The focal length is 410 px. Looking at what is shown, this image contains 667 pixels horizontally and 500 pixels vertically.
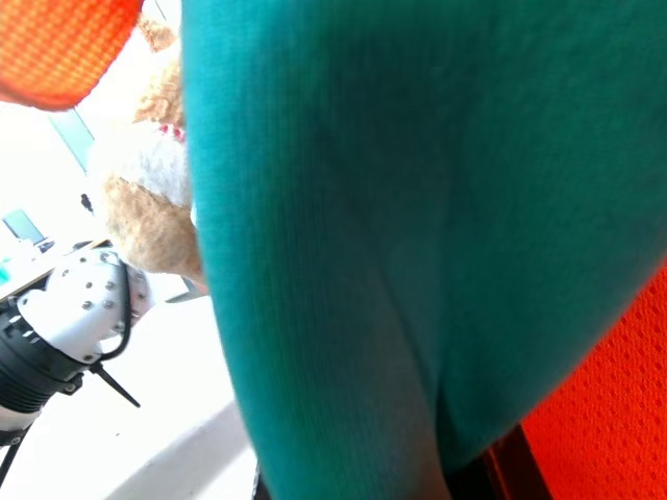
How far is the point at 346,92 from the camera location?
0.046m

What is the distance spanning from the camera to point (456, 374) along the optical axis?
2.40 inches

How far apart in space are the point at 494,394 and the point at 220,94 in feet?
0.187

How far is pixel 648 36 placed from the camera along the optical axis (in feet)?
0.157

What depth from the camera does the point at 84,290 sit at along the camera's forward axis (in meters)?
0.228

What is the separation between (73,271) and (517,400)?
240mm

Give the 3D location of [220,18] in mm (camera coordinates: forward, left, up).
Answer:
(42, 11, 24)

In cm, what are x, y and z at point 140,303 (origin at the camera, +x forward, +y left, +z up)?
(24.6, 11.2, -3.3)

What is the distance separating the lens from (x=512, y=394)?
6.3 cm

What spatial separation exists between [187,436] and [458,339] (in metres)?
0.381

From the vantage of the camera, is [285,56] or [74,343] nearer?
[285,56]

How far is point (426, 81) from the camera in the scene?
1.88 inches

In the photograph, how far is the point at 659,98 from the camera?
50 millimetres

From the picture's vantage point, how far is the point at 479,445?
0.063m

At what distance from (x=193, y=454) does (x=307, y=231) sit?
1.209ft

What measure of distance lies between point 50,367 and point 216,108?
9.33 inches

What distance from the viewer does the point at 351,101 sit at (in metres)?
0.046

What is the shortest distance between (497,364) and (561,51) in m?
0.043

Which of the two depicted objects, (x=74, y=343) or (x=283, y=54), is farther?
(x=74, y=343)

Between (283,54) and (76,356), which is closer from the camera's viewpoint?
(283,54)

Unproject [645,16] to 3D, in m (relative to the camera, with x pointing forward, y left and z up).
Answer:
(0.048, -0.038, 0.028)
